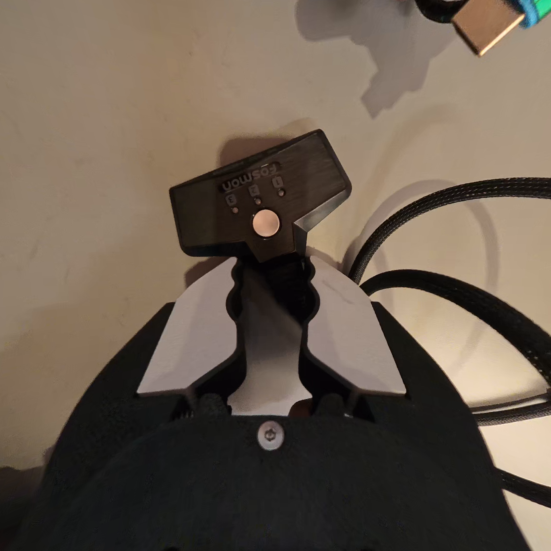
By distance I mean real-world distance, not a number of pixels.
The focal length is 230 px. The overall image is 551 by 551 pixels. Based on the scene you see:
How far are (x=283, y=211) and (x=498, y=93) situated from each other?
0.138 metres

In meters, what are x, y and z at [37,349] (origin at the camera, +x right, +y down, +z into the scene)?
(-0.162, 0.050, 0.157)

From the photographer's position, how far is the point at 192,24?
0.414 ft

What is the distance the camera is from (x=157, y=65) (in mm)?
130

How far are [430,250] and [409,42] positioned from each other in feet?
0.377

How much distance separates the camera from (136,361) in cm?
7.0

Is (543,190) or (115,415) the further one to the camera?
(543,190)

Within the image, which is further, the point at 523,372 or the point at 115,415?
the point at 523,372

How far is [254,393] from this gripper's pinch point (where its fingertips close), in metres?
0.092

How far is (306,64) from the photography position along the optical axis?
0.421 ft

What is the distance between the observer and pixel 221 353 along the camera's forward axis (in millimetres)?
73

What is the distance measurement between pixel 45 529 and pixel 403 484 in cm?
6.5

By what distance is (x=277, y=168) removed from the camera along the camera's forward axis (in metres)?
0.120

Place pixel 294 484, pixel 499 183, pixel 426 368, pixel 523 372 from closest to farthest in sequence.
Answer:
pixel 294 484 < pixel 426 368 < pixel 499 183 < pixel 523 372

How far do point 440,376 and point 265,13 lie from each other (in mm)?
188

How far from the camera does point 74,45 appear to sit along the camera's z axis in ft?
0.423

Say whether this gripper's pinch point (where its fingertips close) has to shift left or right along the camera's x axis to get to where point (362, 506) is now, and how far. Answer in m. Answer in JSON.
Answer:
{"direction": "right", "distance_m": 0.016}

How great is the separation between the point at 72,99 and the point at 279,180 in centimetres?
13.0

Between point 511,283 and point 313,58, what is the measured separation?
0.178 meters

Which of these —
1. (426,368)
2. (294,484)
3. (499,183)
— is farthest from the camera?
(499,183)

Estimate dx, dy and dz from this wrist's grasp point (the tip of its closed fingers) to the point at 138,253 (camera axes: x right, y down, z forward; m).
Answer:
(-0.086, -0.006, 0.002)

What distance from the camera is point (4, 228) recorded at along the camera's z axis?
145mm

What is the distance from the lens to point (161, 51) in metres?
0.129

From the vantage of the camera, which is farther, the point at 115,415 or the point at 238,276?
the point at 238,276

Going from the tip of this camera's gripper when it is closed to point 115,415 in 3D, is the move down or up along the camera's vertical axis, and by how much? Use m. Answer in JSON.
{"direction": "down", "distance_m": 0.043}

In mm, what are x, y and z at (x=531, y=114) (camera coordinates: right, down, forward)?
(144, -90, 130)

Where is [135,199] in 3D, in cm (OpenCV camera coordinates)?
(-8.6, -4.6, 14.1)
